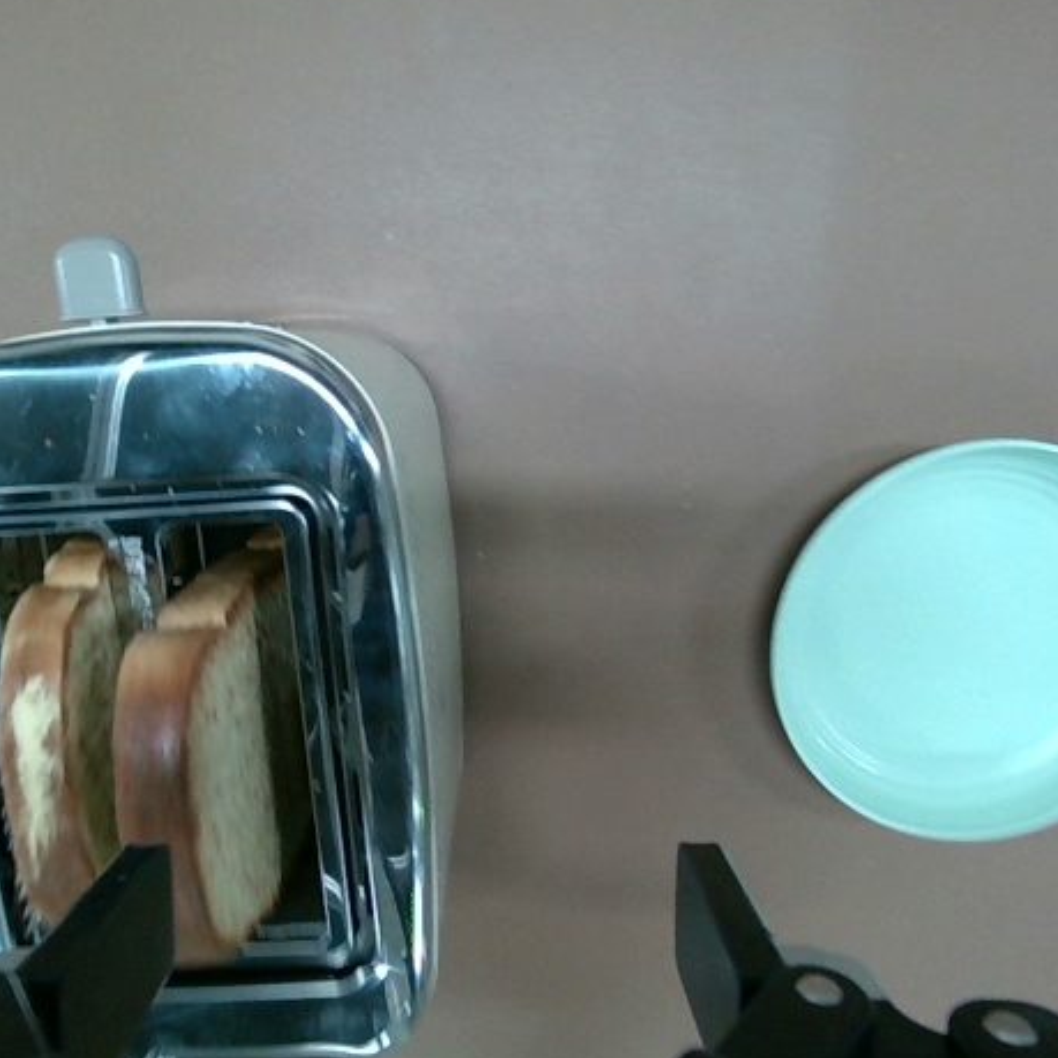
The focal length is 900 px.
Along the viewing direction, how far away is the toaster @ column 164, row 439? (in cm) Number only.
25

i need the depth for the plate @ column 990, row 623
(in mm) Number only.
434

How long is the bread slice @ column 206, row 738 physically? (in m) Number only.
0.10

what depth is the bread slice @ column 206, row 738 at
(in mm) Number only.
233

